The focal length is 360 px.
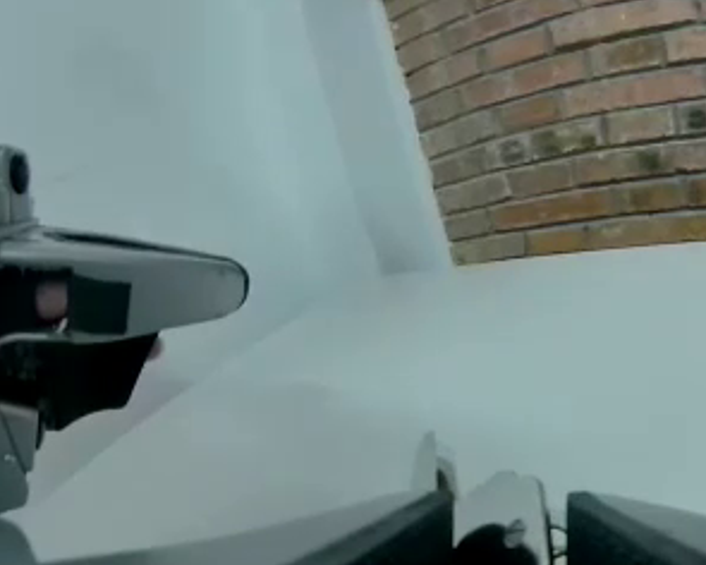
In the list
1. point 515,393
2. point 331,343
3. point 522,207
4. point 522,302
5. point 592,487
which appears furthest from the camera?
point 522,207

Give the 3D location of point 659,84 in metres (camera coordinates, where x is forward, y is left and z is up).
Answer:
(0.388, -0.438, 0.333)

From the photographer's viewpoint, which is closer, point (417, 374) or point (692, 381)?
point (692, 381)

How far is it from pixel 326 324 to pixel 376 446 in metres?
0.290

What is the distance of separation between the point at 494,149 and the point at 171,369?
649 millimetres

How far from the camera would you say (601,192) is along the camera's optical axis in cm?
50.7

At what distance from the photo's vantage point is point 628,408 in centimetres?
13.8

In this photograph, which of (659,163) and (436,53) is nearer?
(659,163)

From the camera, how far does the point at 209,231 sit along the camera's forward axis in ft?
2.035

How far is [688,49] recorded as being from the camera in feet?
1.111

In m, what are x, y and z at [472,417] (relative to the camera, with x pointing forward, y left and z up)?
(0.194, -0.066, -0.080)

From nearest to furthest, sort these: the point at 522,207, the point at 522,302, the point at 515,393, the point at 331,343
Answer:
the point at 515,393, the point at 522,302, the point at 331,343, the point at 522,207

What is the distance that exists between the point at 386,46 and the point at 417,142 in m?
0.209

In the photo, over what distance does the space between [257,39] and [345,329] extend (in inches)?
22.75

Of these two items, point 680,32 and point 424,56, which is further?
point 424,56

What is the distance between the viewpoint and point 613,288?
0.862 feet

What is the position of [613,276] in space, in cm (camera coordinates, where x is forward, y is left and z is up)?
(28.5, -24.7, 1.0)

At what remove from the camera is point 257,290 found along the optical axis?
66.2 centimetres

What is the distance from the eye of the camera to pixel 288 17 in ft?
1.951

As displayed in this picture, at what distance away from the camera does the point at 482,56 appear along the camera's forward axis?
580 millimetres

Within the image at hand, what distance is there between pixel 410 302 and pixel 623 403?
30.7 cm

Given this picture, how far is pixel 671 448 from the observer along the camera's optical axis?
0.338ft

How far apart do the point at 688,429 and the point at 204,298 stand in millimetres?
226
